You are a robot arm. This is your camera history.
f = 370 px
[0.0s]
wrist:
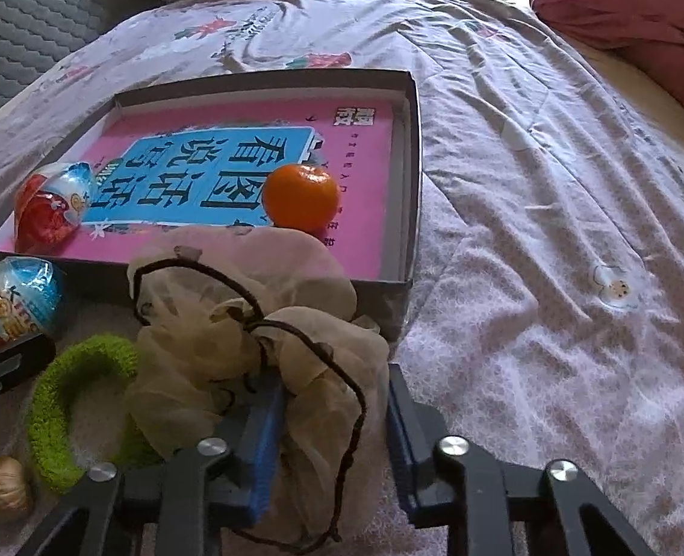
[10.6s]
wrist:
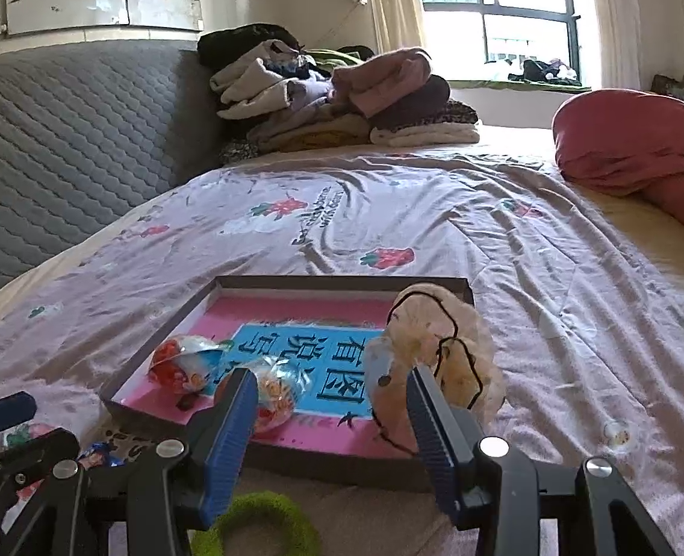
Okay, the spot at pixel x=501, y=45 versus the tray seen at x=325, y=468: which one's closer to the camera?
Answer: The tray seen at x=325, y=468
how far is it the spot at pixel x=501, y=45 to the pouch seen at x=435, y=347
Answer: 140.5 inches
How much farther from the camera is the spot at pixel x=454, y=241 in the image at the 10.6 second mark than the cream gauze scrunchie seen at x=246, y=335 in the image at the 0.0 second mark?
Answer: 15.9 inches
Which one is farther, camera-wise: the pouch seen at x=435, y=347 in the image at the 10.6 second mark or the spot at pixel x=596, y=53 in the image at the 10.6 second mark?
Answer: The spot at pixel x=596, y=53 in the image at the 10.6 second mark
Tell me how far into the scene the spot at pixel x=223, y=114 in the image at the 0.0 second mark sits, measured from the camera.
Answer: 11.4 inches
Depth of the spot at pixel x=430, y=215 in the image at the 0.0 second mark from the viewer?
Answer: 7.7 inches
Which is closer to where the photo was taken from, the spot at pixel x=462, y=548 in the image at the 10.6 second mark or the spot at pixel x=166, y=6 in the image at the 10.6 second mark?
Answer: The spot at pixel x=462, y=548 in the image at the 10.6 second mark
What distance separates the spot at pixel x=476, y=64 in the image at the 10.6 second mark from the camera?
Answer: 107.2 inches
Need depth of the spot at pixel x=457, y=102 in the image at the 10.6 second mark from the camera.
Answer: 47.3 inches
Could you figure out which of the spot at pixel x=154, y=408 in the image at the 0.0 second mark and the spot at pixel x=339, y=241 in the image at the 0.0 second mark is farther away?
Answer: The spot at pixel x=339, y=241 in the image at the 0.0 second mark
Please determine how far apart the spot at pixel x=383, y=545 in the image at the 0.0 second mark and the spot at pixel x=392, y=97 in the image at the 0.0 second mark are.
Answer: 11.8 inches
